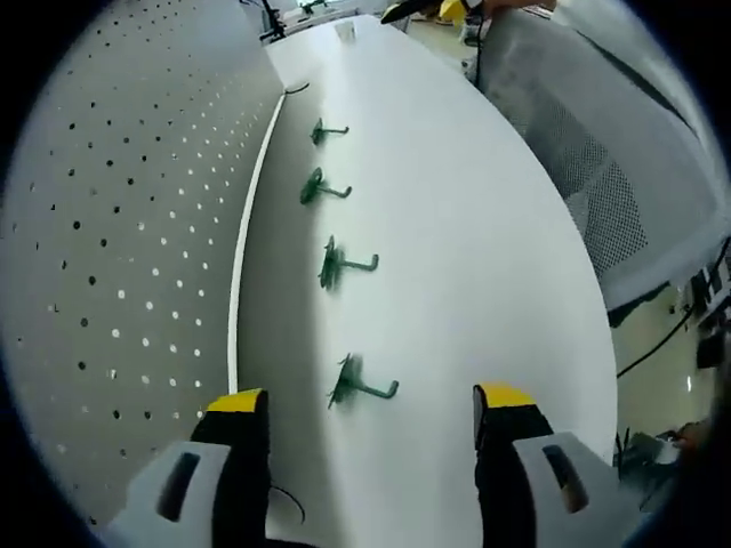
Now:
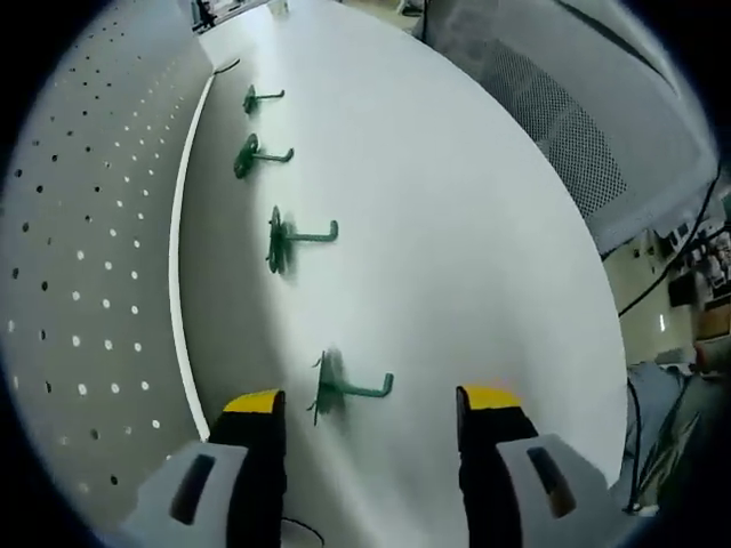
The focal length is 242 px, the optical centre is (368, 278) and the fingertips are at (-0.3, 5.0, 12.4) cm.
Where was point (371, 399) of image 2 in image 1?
[377, 398]
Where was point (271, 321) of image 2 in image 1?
[314, 325]
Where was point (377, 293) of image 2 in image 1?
[401, 317]
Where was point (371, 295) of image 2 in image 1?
[397, 317]
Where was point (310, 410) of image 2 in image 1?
[328, 396]
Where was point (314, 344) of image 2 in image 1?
[345, 348]
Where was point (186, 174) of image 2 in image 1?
[256, 189]
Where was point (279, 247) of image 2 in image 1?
[329, 268]
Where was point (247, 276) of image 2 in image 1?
[300, 287]
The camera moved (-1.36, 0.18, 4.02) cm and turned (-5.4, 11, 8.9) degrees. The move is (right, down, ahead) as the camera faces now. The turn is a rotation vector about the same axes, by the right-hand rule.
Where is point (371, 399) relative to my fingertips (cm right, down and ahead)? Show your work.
Same point in image 1: (377, 398)
Lens distortion: small
With the camera's turn undone = (377, 398) rotated by (5.4, -11, -8.9) degrees = (347, 372)
Shift in y = 372 − 399 = -27 px
Pixels from centre = 372 − 278 = 94 px
Depth = (focal length × move down − pixels from centre × move ahead) / shift = (242 × 0.18 − 94 × 4.02) / (-27) = (43.56 − 377.88) / (-27) = -334.32 / (-27) = 12.4 cm
Right of the camera ≈ 0.1 cm
Down from the camera ≈ 6.8 cm
From the fingertips = (right, down, depth) − fingertips = (0.1, 6.8, 12.4) − (-0.3, 5.0, 12.4) = (0.4, 1.8, 0.0) cm
If I closed now, would that point be between the fingertips? maybe
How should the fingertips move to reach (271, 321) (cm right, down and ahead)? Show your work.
Same point in image 1: (314, 325)
Lens distortion: small
With the camera's turn undone = (314, 325) rotated by (5.4, -11, -8.9) degrees = (271, 316)
Shift in y = 316 − 321 = -5 px, too small to triangulate
Estimated depth ≈ 14.8 cm
Right of the camera ≈ -6.4 cm
Down from the camera ≈ 2.8 cm
From the fingertips = (right, down, depth) − fingertips = (-6.4, 2.8, 14.8) − (-0.3, 5.0, 12.4) = (-6.1, -2.2, 2.4) cm
If I closed now, would that point be between the fingertips? no
